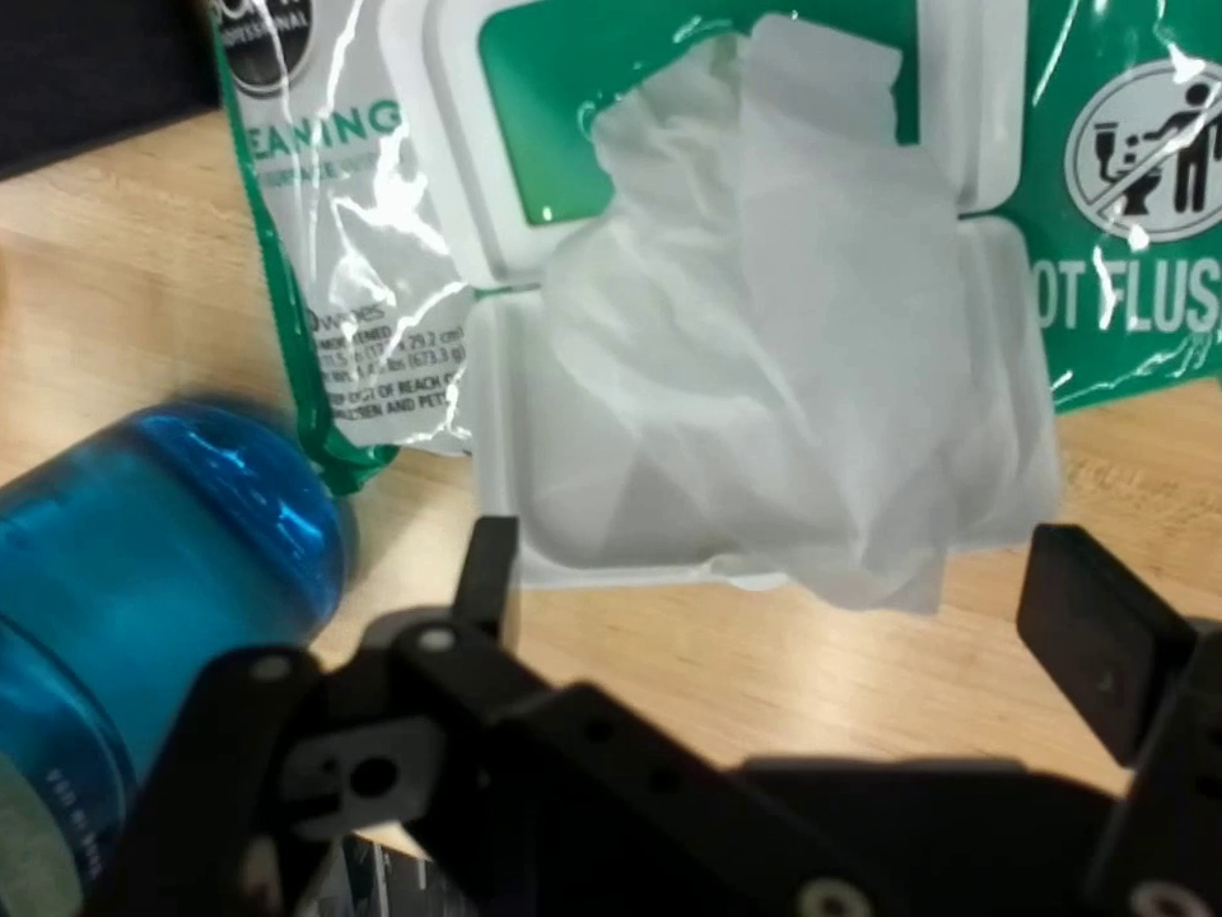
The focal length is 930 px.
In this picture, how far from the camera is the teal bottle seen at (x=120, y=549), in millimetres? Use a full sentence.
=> From the lens, the teal bottle seen at (x=120, y=549) is about 224 mm away.
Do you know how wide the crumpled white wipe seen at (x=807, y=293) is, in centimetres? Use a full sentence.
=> A grasp on the crumpled white wipe seen at (x=807, y=293) requires a jaw opening of about 6.6 cm.
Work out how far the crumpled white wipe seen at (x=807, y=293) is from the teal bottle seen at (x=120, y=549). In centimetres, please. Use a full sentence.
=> The distance of the crumpled white wipe seen at (x=807, y=293) from the teal bottle seen at (x=120, y=549) is about 17.3 cm.
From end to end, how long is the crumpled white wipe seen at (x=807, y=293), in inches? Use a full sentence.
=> At full length, the crumpled white wipe seen at (x=807, y=293) measures close to 4.0 in.
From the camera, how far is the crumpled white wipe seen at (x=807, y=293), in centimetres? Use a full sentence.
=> The range from the camera to the crumpled white wipe seen at (x=807, y=293) is 15.2 cm.
